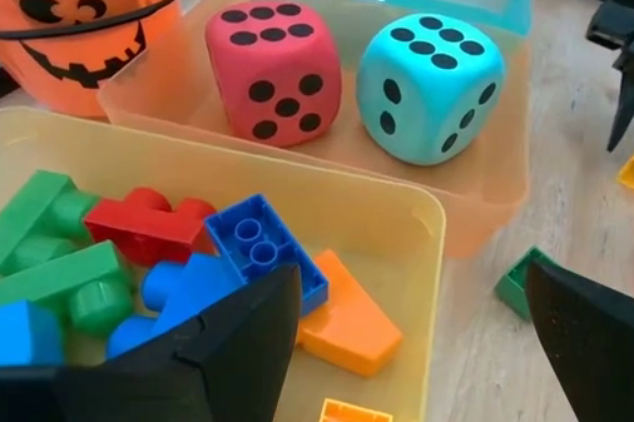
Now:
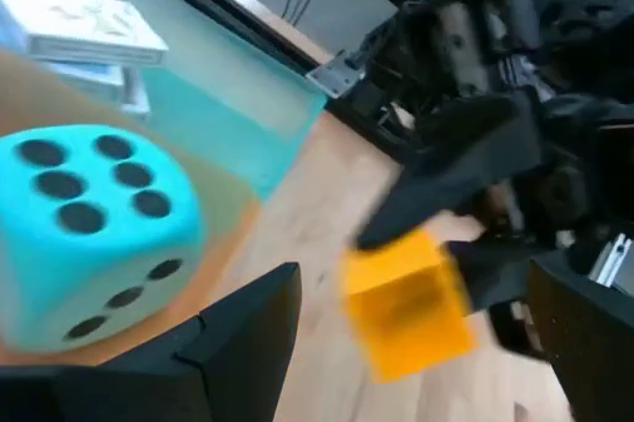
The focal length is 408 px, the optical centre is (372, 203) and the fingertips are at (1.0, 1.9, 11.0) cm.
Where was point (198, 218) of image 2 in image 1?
[499, 52]
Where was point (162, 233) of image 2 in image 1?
[487, 63]
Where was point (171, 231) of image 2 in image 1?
[491, 61]
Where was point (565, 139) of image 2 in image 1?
out of view
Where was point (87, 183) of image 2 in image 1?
[434, 44]
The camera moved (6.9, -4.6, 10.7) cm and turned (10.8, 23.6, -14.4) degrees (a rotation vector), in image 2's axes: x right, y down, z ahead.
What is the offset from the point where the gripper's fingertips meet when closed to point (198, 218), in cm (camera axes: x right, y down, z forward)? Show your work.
Same point in image 1: (499, 52)
Lens distortion: small
With the camera's turn undone = (499, 52) rotated by (-10.8, -23.6, 14.4) degrees = (347, 153)
Disparity in x = 347 − 198 = 149 px
Pixels from centre = 347 − 372 = -25 px
Depth = (focal length × move right − pixels from centre × move ahead) / disparity = (408 × 6.9 − (-25) × 10.7) / 149 = (2815.2 − (-267.5)) / 149 = 3082.7 / 149 = 20.7 cm
Right of the camera = (x − centre x) × depth / focal length = (198 − 372) × 20.7 / 408 = -8.8 cm
Down from the camera = (y − centre y) × depth / focal length = (218 − 203) × 20.7 / 408 = 0.8 cm
From the fingertips = (right, down, depth) − fingertips = (-8.8, 0.8, 20.7) − (1.0, 1.9, 11.0) = (-9.8, -1.1, 9.7) cm
Between the fingers? no
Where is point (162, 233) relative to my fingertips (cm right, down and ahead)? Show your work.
Same point in image 1: (487, 63)
Lens distortion: small
With the camera's turn undone = (487, 63) rotated by (-10.8, -23.6, 14.4) degrees = (335, 158)
Disparity in x = 335 − 162 = 173 px
Pixels from centre = 335 − 372 = -37 px
Depth = (focal length × move right − pixels from centre × move ahead) / disparity = (408 × 6.9 − (-37) × 10.7) / 173 = (2815.2 − (-395.9)) / 173 = 3211.1 / 173 = 18.6 cm
Right of the camera = (x − centre x) × depth / focal length = (162 − 372) × 18.6 / 408 = -9.6 cm
Down from the camera = (y − centre y) × depth / focal length = (233 − 203) × 18.6 / 408 = 1.4 cm
From the fingertips = (right, down, depth) − fingertips = (-9.6, 1.4, 18.6) − (1.0, 1.9, 11.0) = (-10.6, -0.5, 7.6) cm
Between the fingers? no
